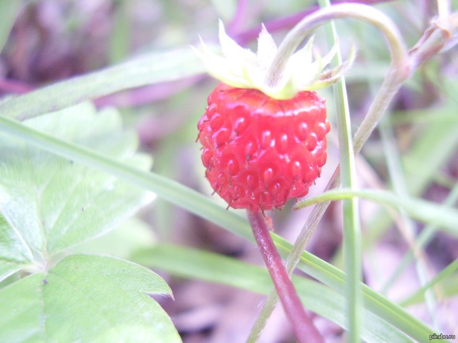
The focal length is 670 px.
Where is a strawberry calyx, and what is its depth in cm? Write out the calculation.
Pixel: (261, 61)
Edge pixels: (196, 53), (344, 72)
Size in pixels = sqrt((344 - 196)^2 + (72 - 53)^2) = 149 px
Real size ≈ 1.4 cm
Distance = focal length * real size / size in pixels = 670 * 1.4 / 149 = 6.3 cm
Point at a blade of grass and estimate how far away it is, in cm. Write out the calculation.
Pixel: (404, 219)
Edge pixels: (383, 118), (438, 329)
Size in pixels = sqrt((438 - 383)^2 + (329 - 118)^2) = 218 px
Real size ≈ 3.0 cm
Distance = focal length * real size / size in pixels = 670 * 3.0 / 218 = 9.2 cm
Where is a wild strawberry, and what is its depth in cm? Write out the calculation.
Pixel: (264, 123)
Edge pixels: (257, 210), (264, 28)
Size in pixels = sqrt((264 - 257)^2 + (210 - 28)^2) = 182 px
Real size ≈ 1.7 cm
Distance = focal length * real size / size in pixels = 670 * 1.7 / 182 = 6.3 cm
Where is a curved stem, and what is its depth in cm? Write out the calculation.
Pixel: (333, 15)
Edge pixels: (280, 44), (397, 29)
Size in pixels = sqrt((397 - 280)^2 + (44 - 29)^2) = 118 px
Real size ≈ 1.0 cm
Distance = focal length * real size / size in pixels = 670 * 1.0 / 118 = 5.7 cm
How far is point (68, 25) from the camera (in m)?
0.133
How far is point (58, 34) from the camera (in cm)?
13.4
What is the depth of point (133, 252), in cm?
9.6
